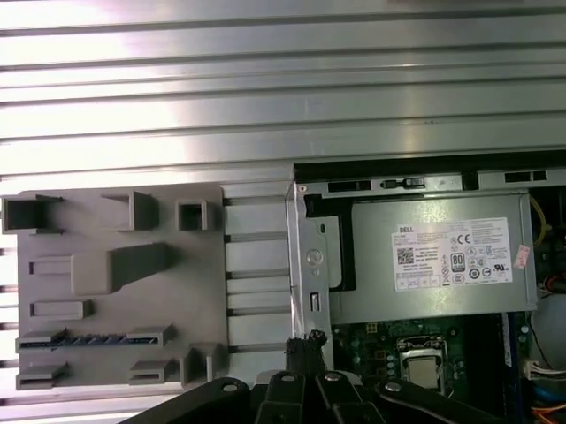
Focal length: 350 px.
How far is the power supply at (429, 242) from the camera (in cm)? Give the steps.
Physical size ≈ 7.6 cm
Opposite edges: (426, 199), (435, 317)
Apparent size = √((435 − 426)² + (317 − 199)²) = 118 px
Depth = focal length × physical size / apparent size = 350 × 7.6 / 118 = 22.5 cm
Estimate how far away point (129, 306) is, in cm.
36.7
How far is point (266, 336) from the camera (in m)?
0.377
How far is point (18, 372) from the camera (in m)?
0.370
